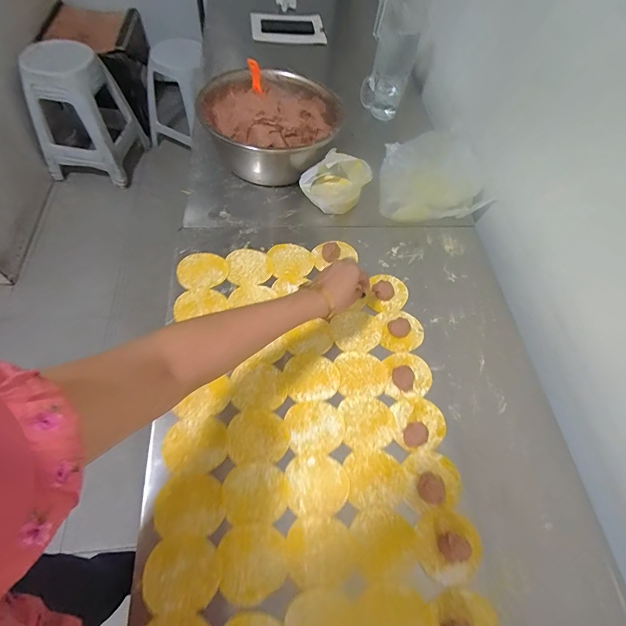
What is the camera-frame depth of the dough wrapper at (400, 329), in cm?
63.5
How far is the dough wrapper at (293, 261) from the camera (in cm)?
69.3
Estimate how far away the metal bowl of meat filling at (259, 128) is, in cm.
79.8
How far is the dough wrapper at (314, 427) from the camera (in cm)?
54.1
